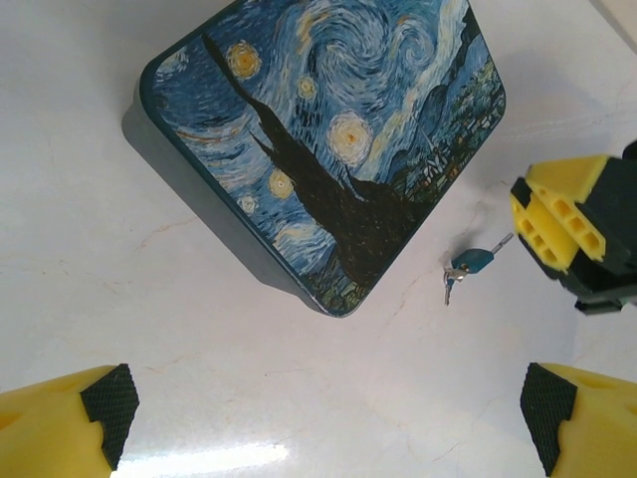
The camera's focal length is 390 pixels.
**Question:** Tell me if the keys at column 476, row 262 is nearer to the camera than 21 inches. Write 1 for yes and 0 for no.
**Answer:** 1

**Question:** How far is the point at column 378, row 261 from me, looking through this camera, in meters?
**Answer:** 0.187

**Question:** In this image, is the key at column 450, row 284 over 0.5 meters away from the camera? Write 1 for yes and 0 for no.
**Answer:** 0

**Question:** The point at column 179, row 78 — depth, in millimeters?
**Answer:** 131

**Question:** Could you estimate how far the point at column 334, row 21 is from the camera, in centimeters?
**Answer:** 16.2

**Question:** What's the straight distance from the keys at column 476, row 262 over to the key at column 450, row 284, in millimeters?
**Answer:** 28

